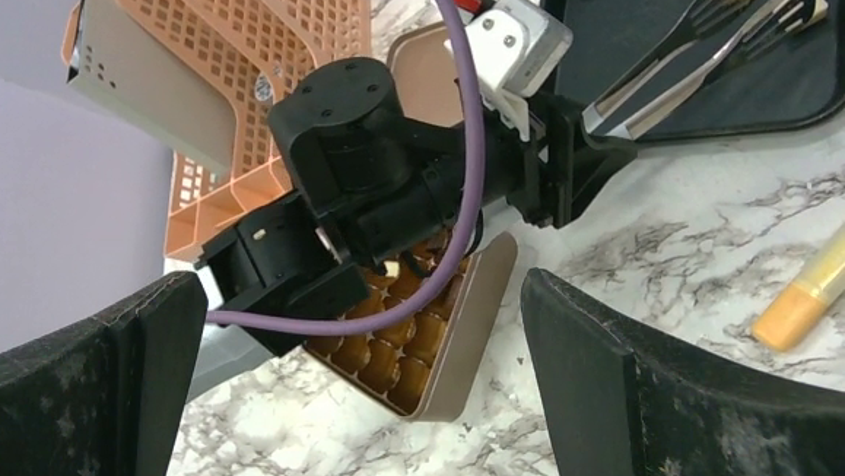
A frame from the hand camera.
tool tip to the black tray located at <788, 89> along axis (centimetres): 24.0
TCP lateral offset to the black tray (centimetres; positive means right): 29.4
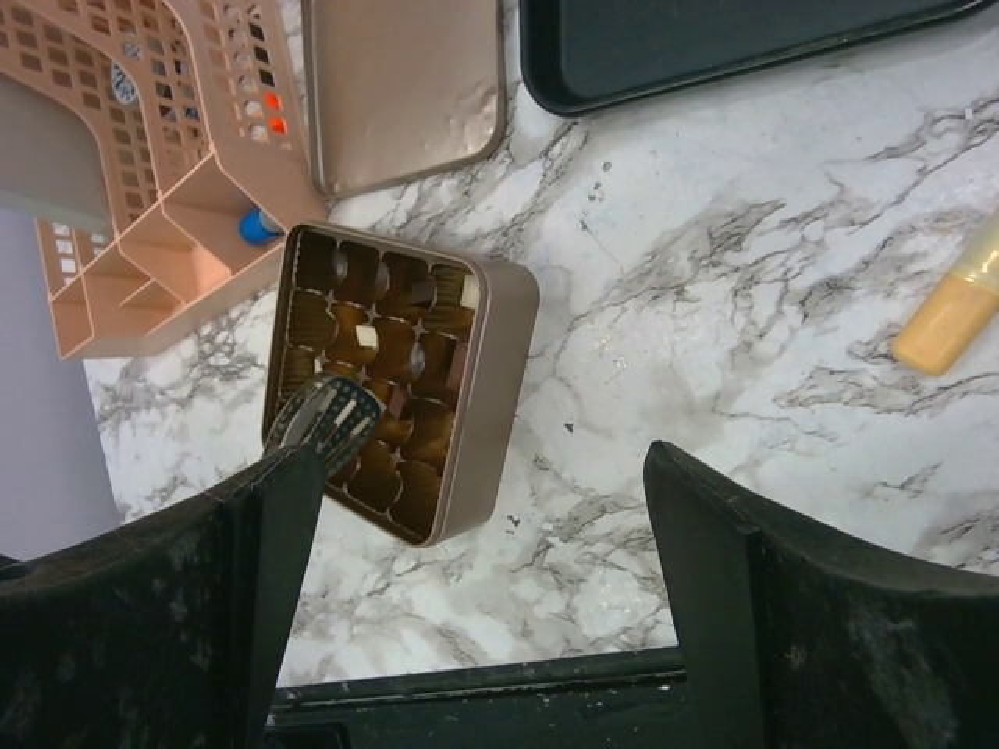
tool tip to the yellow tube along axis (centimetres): 10.4
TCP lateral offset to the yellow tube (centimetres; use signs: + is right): 19.7
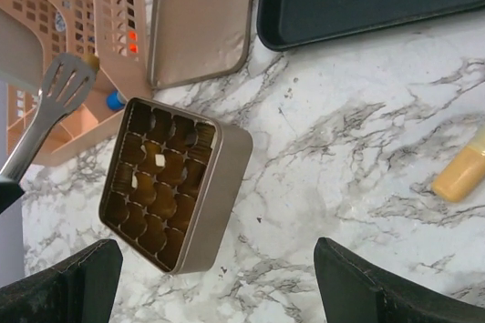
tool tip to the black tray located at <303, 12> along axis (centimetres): 31.9
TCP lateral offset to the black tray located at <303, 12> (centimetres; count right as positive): 8.6
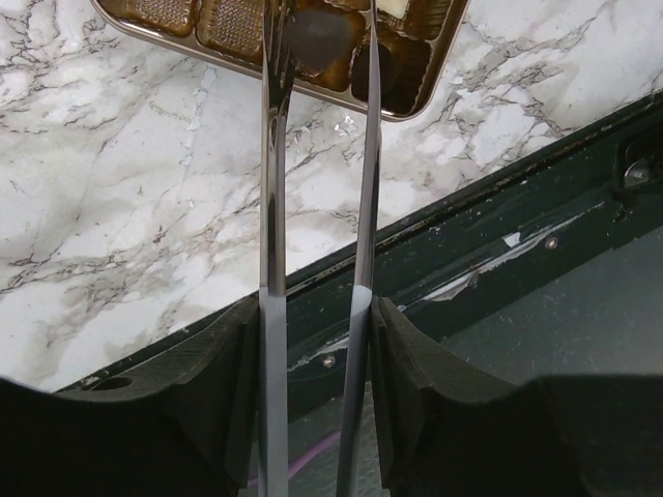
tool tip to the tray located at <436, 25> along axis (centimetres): 16.9
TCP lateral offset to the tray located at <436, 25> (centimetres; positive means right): 6.6
